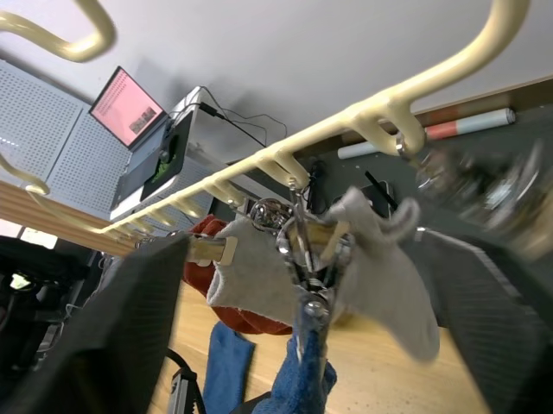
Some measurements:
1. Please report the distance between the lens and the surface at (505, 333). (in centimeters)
7.0
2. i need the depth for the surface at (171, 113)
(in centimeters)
132.1
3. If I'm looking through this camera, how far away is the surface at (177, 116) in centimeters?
124.6
